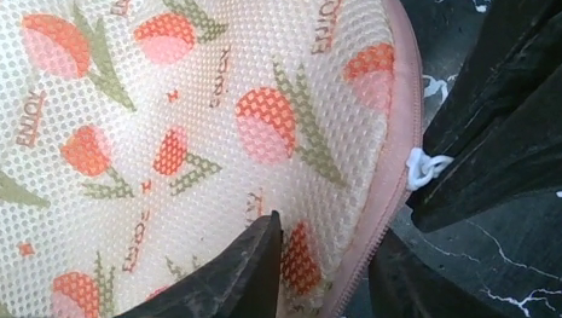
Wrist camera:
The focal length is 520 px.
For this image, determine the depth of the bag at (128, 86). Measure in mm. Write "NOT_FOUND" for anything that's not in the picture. 214
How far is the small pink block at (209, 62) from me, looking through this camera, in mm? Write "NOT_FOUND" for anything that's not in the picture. NOT_FOUND
